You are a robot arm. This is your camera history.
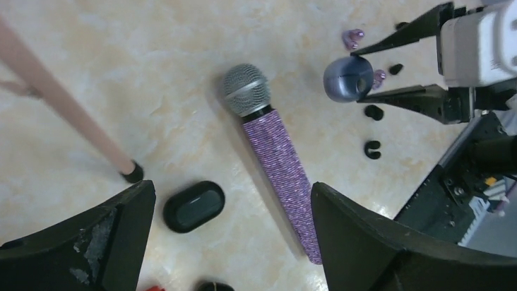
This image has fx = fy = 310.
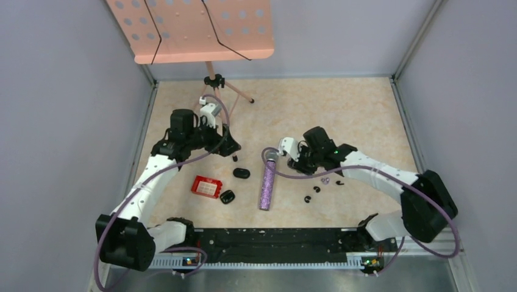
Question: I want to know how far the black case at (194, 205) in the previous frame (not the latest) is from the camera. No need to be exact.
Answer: Around 298 millimetres.

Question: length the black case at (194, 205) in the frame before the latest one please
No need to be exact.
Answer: Looks like 64 millimetres.

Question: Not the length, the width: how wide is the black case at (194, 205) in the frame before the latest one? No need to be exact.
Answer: I'd say 39 millimetres.

